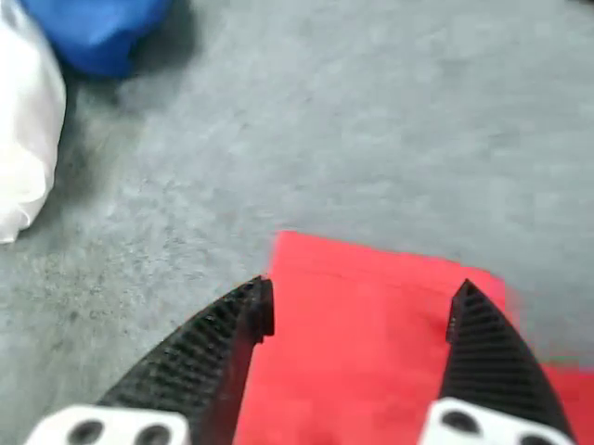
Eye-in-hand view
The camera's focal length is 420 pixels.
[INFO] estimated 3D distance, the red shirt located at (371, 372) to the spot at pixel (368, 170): 97 millimeters.
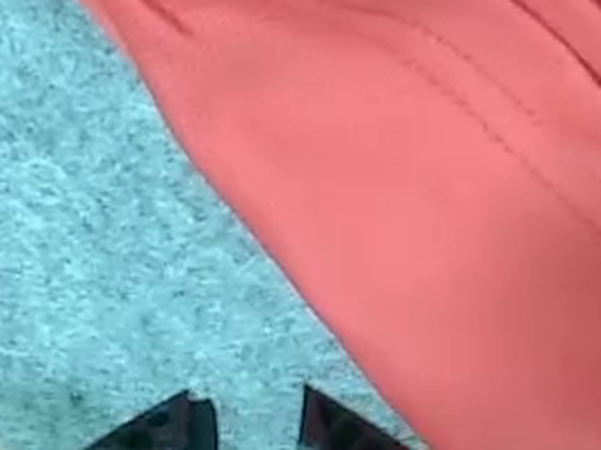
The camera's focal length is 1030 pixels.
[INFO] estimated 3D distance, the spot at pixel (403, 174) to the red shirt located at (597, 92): 34 millimeters.
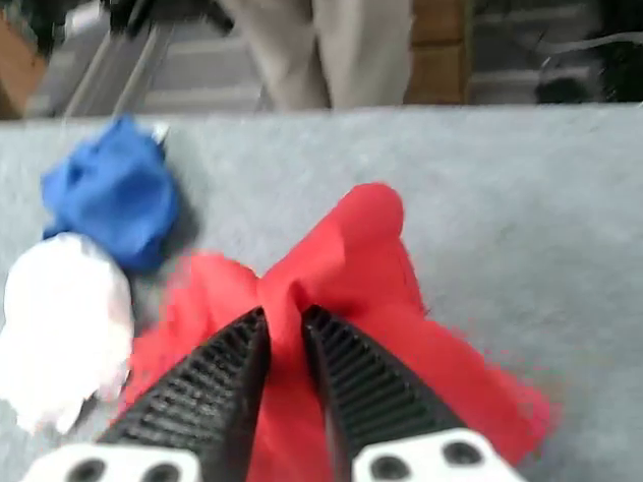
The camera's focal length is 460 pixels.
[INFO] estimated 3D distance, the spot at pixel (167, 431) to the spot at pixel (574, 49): 1427 millimeters.
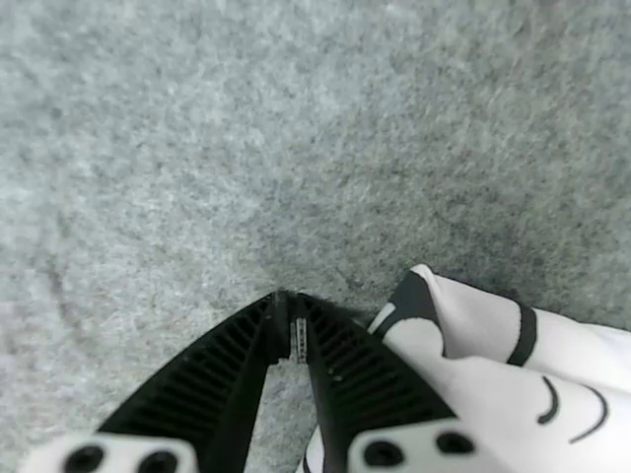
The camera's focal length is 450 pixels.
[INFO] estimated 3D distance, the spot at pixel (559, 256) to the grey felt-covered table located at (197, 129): 94 millimeters.
